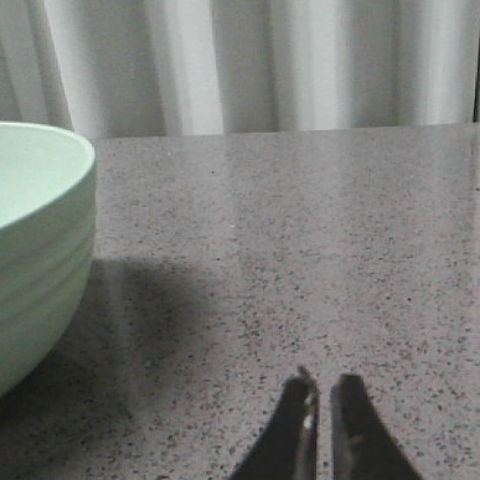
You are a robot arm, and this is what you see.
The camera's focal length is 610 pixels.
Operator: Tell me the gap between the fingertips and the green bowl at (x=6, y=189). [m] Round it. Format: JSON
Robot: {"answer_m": 0.27}
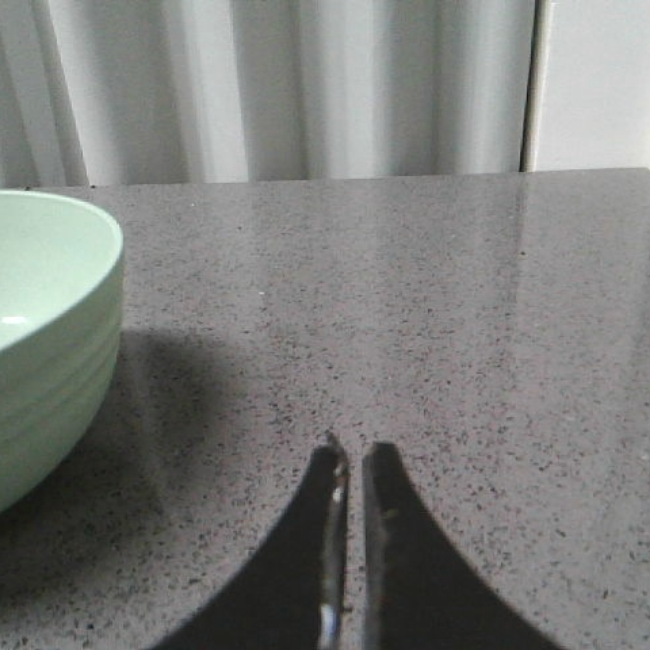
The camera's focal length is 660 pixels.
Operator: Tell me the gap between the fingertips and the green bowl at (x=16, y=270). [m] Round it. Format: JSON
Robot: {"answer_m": 0.28}
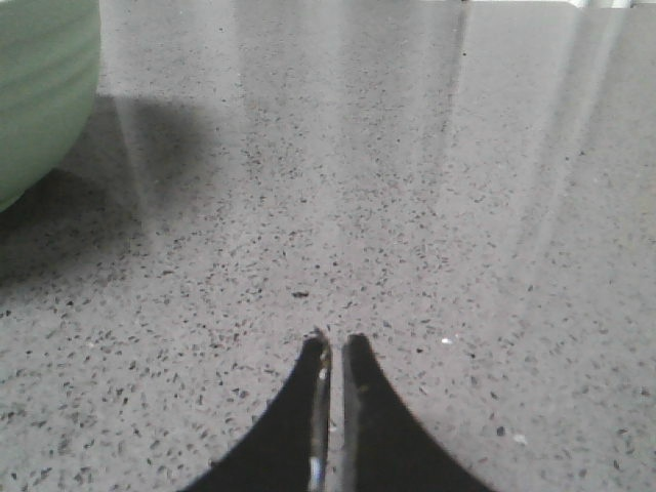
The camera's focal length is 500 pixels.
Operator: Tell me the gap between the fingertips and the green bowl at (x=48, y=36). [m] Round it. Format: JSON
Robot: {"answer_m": 0.15}
